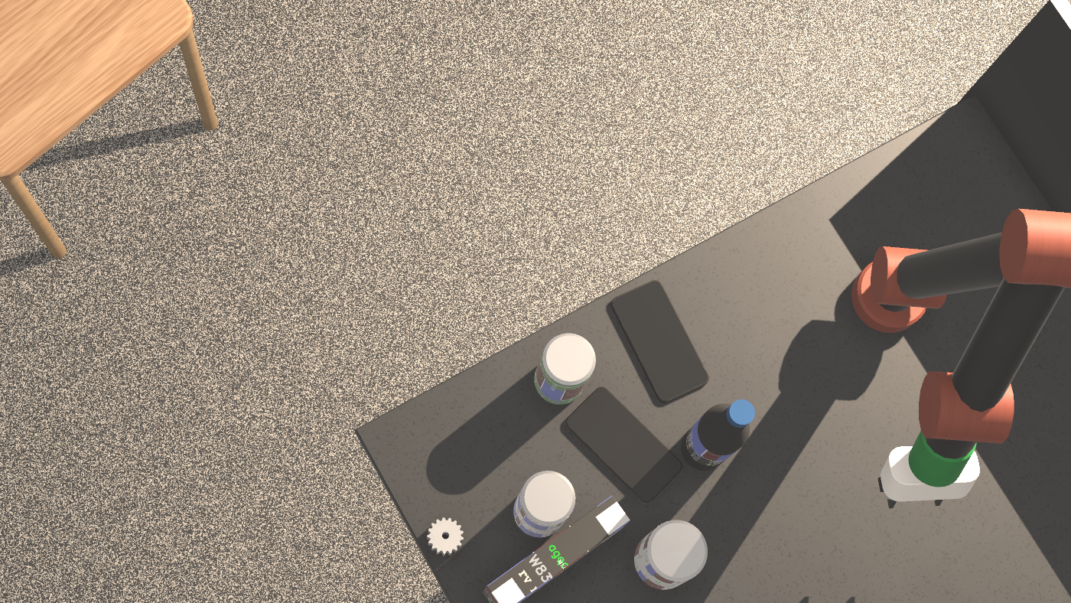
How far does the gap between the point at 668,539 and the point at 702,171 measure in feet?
4.477

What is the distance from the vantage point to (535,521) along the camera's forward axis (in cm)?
186.8

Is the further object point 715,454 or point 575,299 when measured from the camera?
point 575,299

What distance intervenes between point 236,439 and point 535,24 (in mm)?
1026

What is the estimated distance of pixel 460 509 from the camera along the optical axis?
1982 millimetres

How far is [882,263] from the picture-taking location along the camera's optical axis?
6.572 ft

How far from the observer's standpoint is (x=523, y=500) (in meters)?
1.871

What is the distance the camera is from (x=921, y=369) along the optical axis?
2089mm

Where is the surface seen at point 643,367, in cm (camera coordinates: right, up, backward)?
(14.2, -8.7, -204.7)

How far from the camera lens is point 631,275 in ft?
10.010

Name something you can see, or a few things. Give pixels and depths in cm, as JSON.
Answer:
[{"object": "can", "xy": [564, 368], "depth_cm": 191.8}]

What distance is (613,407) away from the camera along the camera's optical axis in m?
2.028

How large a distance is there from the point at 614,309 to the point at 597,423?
15.6cm

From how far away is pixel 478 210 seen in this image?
10.035ft

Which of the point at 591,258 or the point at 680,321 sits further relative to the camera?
the point at 591,258

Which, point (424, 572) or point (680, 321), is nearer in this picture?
point (680, 321)

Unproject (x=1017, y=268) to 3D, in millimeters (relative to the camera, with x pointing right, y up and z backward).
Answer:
(476, 32, -1544)

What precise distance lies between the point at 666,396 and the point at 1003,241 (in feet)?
1.880
